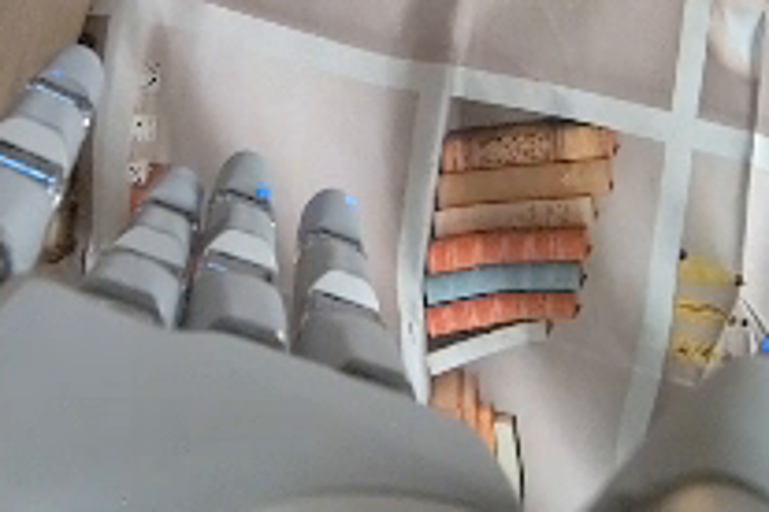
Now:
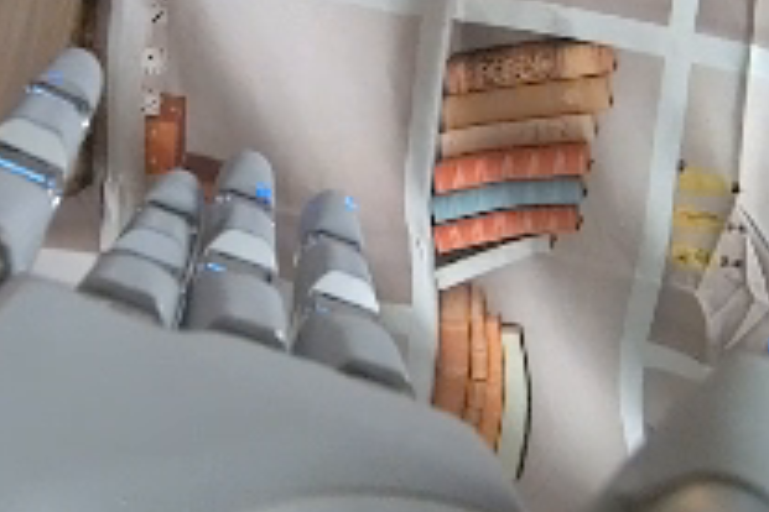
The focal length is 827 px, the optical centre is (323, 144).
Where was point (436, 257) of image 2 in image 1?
[428, 341]
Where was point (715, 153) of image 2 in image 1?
[717, 243]
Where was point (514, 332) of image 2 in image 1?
[506, 421]
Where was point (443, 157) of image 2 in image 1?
[438, 237]
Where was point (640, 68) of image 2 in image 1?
[641, 153]
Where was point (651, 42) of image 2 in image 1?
[653, 127]
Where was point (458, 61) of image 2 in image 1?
[455, 138]
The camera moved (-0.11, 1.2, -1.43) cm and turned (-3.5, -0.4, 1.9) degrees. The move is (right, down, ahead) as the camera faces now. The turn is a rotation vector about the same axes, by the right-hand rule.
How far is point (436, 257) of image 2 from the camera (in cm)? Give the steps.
Same point in image 1: (428, 341)
Lens distortion: small, but non-square pixels can throw off triangulation
Estimated depth: about 53.0 cm
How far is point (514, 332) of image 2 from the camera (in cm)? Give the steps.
Same point in image 1: (506, 421)
Lens distortion: small, but non-square pixels can throw off triangulation
Estimated depth: about 53.9 cm
